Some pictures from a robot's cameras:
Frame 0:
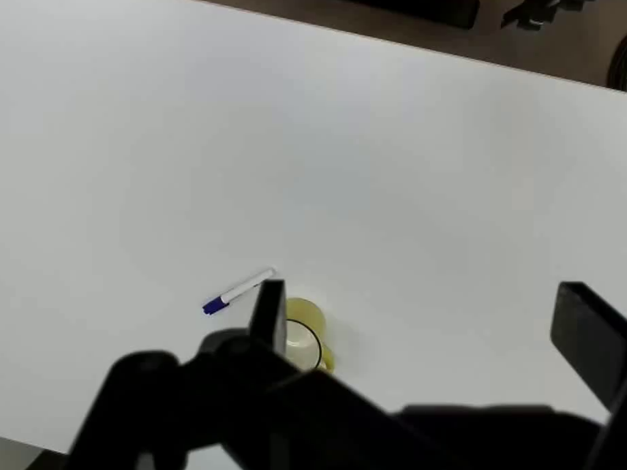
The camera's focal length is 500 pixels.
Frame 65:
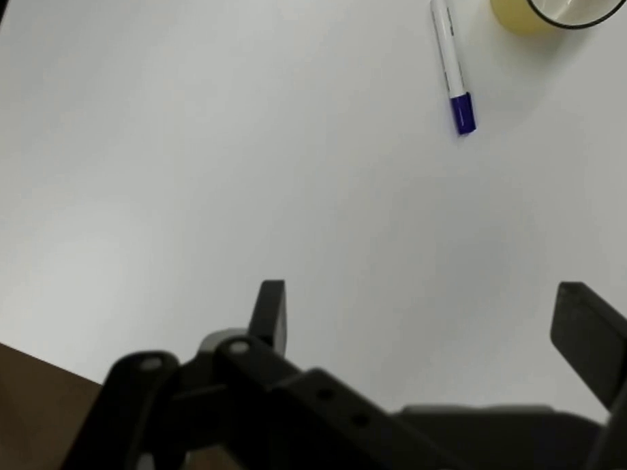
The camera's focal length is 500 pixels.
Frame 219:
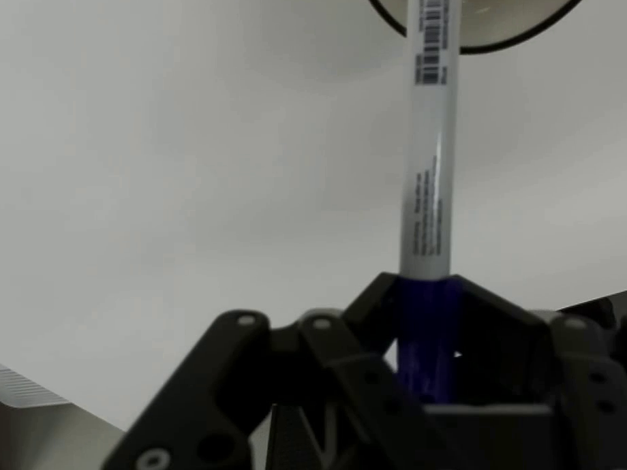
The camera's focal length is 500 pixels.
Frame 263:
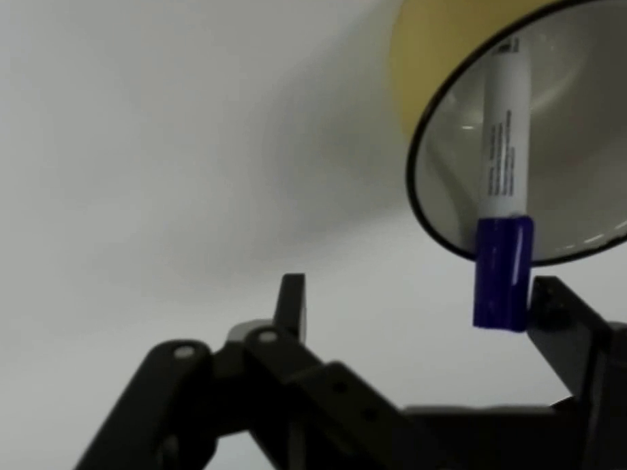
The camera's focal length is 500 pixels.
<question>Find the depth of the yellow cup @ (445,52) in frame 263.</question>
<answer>0.140m</answer>
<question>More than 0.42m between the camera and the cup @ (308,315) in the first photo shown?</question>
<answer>yes</answer>
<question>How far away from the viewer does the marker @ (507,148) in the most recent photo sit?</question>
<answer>0.170m</answer>
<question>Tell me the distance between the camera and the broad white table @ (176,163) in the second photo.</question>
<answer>0.513m</answer>
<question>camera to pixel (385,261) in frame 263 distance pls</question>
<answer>0.313m</answer>
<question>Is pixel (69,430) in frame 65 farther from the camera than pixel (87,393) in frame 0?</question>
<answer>yes</answer>
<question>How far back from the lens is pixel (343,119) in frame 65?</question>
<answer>0.504m</answer>
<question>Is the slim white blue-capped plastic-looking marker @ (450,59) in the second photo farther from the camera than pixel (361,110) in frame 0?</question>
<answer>no</answer>
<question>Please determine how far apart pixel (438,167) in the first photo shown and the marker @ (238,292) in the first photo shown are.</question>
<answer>0.354m</answer>
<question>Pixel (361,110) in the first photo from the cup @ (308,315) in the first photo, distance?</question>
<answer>0.305m</answer>
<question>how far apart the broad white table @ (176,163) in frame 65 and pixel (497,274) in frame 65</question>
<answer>0.365m</answer>
